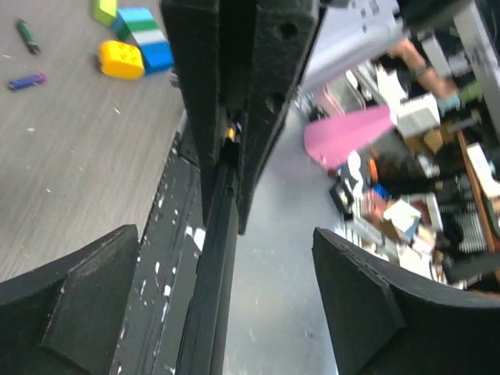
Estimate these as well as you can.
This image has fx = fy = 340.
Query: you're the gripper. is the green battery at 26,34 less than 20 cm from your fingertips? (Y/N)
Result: N
